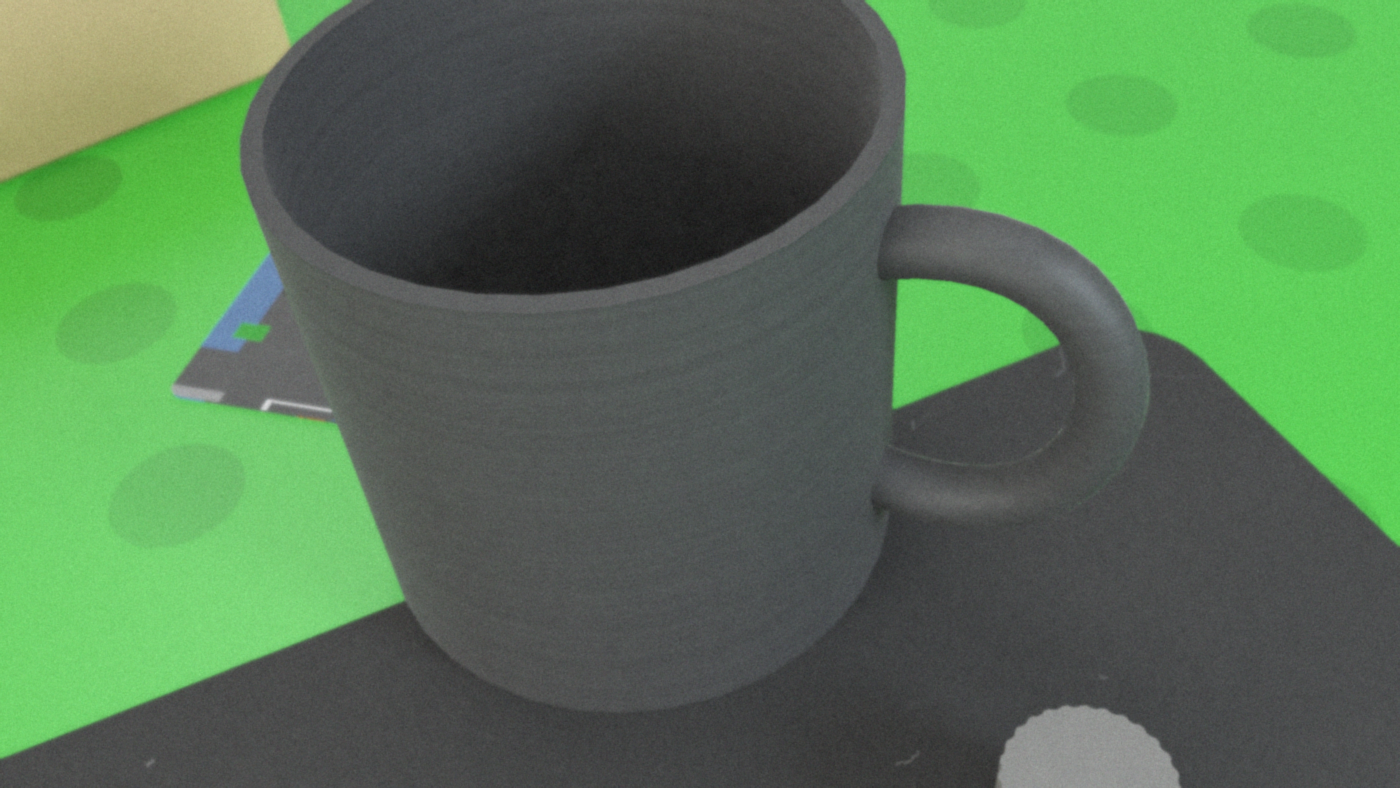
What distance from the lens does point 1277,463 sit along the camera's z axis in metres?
0.24

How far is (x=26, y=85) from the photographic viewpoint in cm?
31.7

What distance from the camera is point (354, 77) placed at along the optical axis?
20.7 centimetres

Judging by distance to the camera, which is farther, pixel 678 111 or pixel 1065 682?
pixel 678 111

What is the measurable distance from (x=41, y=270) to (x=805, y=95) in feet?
0.61

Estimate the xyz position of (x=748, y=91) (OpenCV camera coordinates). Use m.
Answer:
(0.008, -0.050, 0.224)

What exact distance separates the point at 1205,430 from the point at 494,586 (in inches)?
5.22

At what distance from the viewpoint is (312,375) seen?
0.894ft

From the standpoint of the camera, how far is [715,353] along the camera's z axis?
0.16 m

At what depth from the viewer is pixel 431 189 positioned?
231 millimetres

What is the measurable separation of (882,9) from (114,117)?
7.66 inches

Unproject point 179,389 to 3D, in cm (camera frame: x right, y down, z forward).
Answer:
(-10.4, -0.1, 27.2)

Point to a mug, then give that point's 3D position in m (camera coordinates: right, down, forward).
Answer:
[656, 408], at (-0.005, 0.002, 0.166)

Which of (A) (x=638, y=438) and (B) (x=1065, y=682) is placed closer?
(A) (x=638, y=438)

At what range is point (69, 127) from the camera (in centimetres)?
32.8

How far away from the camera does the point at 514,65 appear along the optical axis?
0.742 ft

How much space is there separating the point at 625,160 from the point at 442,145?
3.4 centimetres

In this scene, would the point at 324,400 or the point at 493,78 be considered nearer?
the point at 493,78
